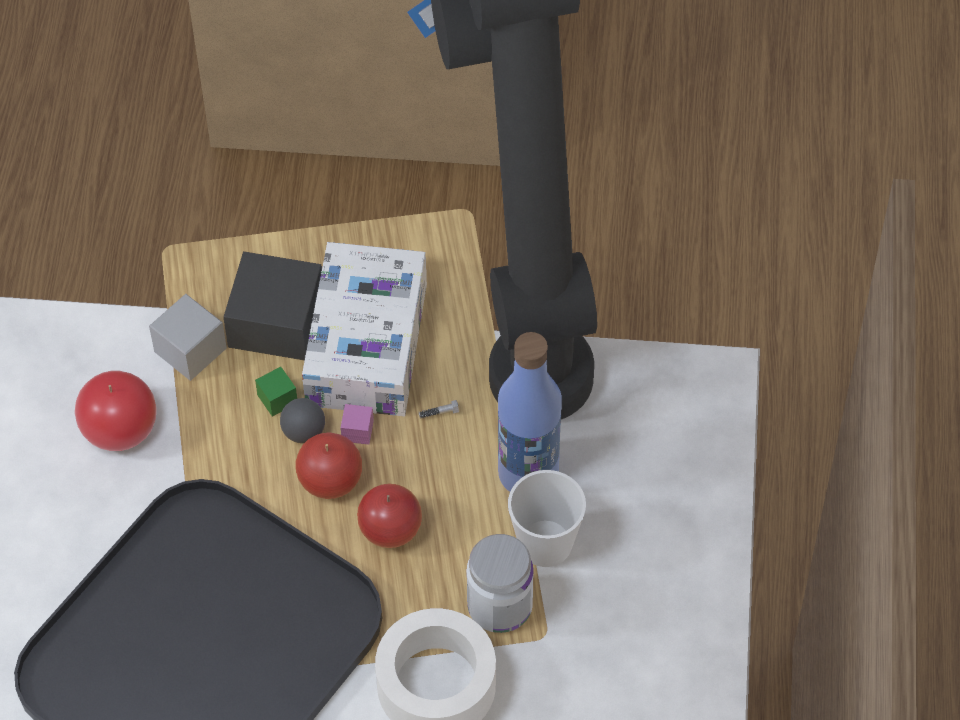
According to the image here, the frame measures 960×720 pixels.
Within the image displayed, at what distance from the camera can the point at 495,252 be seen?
3.633m

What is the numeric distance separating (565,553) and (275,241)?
0.482m

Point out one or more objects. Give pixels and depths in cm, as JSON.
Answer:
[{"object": "box", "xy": [272, 305], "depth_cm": 267.8}, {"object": "cube", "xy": [275, 390], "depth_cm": 265.9}]

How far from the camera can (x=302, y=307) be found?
8.780 feet

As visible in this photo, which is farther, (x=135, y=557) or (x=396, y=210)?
(x=396, y=210)

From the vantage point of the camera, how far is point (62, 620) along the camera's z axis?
8.381ft

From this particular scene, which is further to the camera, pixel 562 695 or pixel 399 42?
pixel 399 42

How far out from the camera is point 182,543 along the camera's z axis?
2.598 meters

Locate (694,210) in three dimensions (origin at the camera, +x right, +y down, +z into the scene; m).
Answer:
(0.294, -0.205, 3.668)

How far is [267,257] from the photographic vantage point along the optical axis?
2709 mm

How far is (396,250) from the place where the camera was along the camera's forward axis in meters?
2.710

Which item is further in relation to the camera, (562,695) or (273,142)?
(273,142)

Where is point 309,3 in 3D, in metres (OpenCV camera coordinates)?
(-0.220, -0.459, 3.441)

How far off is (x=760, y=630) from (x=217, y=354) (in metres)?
0.937

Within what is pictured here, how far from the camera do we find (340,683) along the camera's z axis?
251.5 cm

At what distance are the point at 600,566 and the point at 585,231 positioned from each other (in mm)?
1129

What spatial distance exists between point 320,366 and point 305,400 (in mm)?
37

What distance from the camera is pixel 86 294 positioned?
360.0cm
